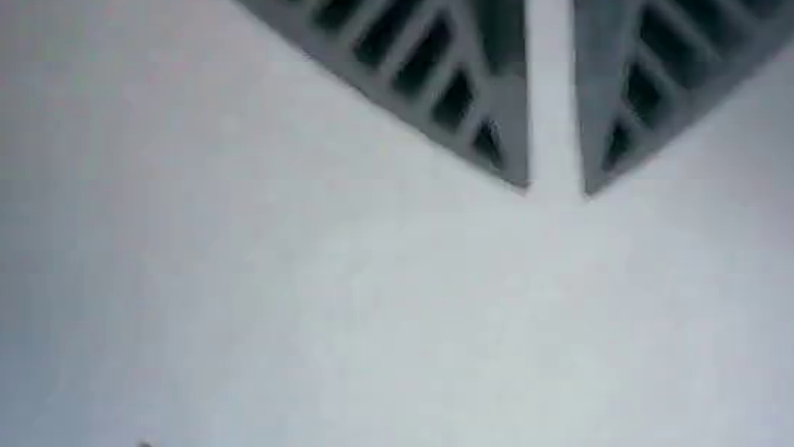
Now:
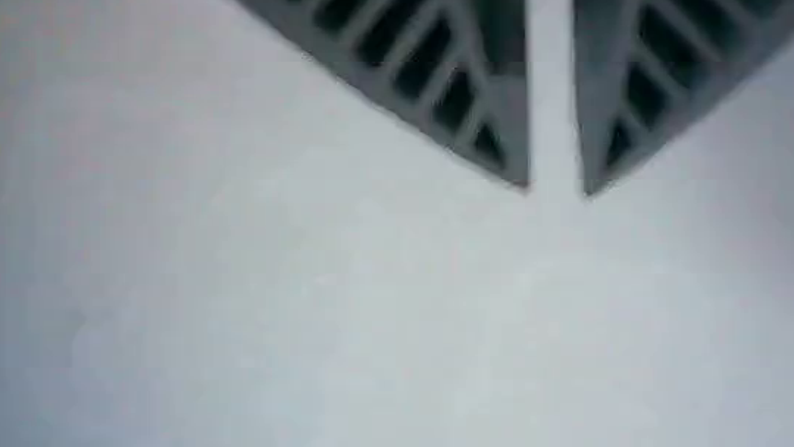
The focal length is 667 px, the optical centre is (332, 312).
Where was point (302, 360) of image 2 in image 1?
[155, 367]
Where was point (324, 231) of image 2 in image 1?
[138, 234]
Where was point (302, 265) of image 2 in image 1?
[126, 275]
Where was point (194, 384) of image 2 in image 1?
[53, 432]
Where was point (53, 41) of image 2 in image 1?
out of view
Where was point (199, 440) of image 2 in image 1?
out of view
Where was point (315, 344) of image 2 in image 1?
[164, 346]
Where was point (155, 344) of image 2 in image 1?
[0, 410]
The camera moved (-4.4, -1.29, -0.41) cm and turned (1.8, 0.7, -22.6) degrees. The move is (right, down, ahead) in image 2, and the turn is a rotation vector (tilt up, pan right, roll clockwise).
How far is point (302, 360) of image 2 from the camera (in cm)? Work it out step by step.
In image 1: (155, 367)
Lens distortion: small
Without the rotation = (155, 367) rotated by (-1.8, -0.7, 22.6) degrees = (135, 314)
Disparity in x = 135 - 302 = -167 px
Pixels from centre = 135 - 332 = -197 px
Depth = (focal length × move right - pixels from centre × move ahead) / disparity = (667 × (-4.4) - (-197) × (-0.41)) / (-167) = (-2934.8 - 80.77) / (-167) = -3015.57 / (-167) = 18.1 cm
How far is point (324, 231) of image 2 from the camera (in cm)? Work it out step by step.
In image 1: (138, 234)
Lens distortion: small
Without the rotation = (138, 234) rotated by (-1.8, -0.7, 22.6) degrees = (171, 184)
Disparity in x = 171 - 324 = -153 px
Pixels from centre = 171 - 332 = -161 px
Depth = (focal length × move right - pixels from centre × move ahead) / disparity = (667 × (-4.4) - (-161) × (-0.41)) / (-153) = (-2934.8 - 66.01) / (-153) = -3000.81 / (-153) = 19.6 cm
